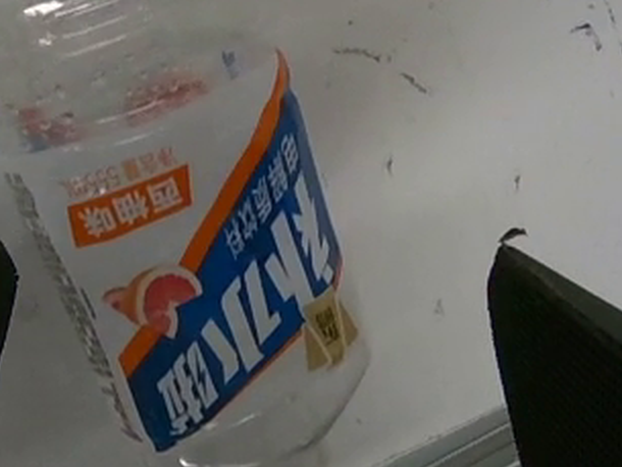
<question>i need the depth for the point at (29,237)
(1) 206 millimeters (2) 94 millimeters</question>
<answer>(1)</answer>
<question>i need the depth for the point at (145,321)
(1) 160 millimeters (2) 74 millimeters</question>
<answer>(1)</answer>
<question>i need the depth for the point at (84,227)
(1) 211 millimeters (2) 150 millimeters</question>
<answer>(2)</answer>
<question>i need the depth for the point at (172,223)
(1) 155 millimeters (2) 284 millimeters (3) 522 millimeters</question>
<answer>(1)</answer>
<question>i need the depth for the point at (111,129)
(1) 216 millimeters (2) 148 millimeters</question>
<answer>(2)</answer>
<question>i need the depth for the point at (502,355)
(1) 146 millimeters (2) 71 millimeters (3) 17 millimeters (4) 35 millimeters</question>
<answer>(1)</answer>
